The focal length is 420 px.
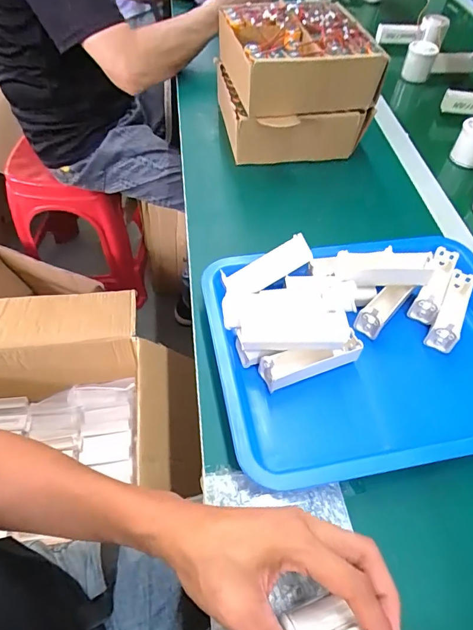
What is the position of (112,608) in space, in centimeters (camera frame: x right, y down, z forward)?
(-13.1, 31.0, 43.7)

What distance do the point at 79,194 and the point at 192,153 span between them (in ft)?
1.798

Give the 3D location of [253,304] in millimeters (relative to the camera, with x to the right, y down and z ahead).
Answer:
(19, -12, 459)

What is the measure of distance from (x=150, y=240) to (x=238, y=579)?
114.4 centimetres

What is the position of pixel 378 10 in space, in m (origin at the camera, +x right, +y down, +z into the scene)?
(0.435, -0.930, 1.320)

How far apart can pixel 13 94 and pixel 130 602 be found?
1050 mm

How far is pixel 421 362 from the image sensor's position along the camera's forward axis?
491mm

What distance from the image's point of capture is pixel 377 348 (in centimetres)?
47.8

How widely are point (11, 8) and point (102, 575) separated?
95.8 centimetres

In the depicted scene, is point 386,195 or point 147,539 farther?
point 386,195

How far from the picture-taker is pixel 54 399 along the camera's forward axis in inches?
36.99

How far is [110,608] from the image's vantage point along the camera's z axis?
0.431 meters

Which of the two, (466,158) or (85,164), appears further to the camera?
(85,164)

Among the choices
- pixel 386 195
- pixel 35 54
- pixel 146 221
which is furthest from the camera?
pixel 146 221

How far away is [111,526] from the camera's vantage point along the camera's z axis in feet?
0.982

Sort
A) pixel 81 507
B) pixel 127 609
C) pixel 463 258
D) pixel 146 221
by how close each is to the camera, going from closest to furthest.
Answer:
pixel 81 507 < pixel 127 609 < pixel 463 258 < pixel 146 221

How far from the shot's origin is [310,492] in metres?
0.359

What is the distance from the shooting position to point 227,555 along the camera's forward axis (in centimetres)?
26.2

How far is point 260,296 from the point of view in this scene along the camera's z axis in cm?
46.6

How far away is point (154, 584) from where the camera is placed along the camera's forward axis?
47.3cm

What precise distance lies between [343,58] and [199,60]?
0.425 metres

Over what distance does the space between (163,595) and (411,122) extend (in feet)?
3.619

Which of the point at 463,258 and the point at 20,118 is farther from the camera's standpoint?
the point at 20,118
